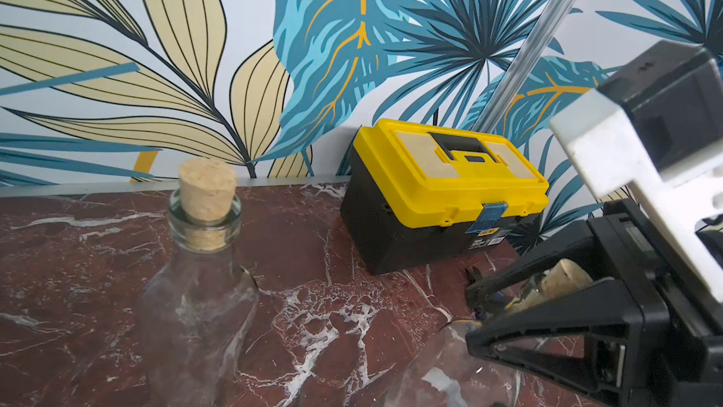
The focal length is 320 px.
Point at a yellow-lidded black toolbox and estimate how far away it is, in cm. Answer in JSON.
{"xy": [443, 187], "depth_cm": 42.2}
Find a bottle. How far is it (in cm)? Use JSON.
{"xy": [198, 298], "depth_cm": 16.9}
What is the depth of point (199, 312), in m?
0.172
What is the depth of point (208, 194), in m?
0.134
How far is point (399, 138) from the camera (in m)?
0.458
